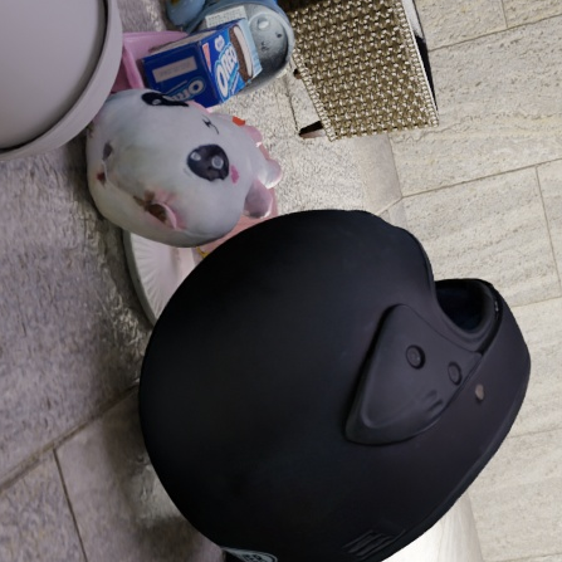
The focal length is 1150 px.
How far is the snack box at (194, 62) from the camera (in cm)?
103.6
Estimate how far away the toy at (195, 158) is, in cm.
89.3
